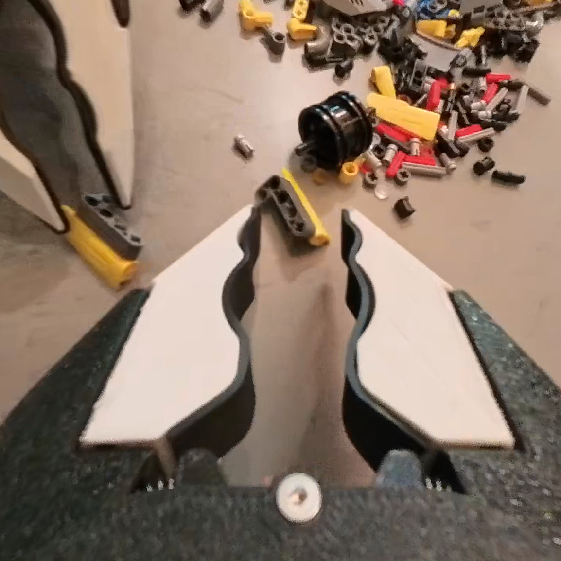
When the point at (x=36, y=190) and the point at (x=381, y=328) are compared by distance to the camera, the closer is the point at (x=381, y=328).
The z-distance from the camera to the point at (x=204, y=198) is 176 millimetres.
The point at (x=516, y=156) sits 201 millimetres from the camera.
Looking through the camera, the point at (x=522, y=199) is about 193 millimetres away.
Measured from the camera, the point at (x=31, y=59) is 186 millimetres away.
